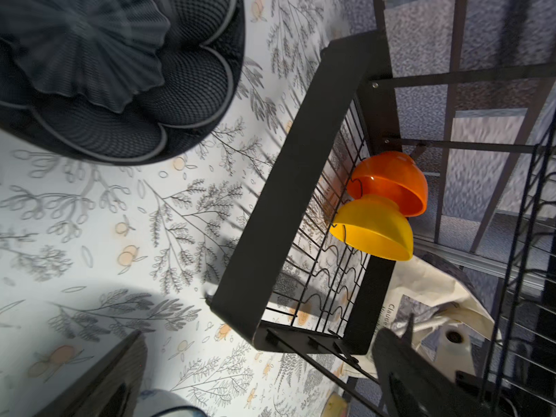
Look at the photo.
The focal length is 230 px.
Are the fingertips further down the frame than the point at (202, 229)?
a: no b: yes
b: yes
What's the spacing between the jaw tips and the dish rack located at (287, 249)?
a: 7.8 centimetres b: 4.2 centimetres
a: 7.8 centimetres
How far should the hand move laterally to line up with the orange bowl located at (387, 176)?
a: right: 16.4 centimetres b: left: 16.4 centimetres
a: right: 16.4 centimetres
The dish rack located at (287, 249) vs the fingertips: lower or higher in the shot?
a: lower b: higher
b: higher
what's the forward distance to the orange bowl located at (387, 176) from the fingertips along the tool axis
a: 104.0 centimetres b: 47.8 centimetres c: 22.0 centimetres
c: 22.0 centimetres
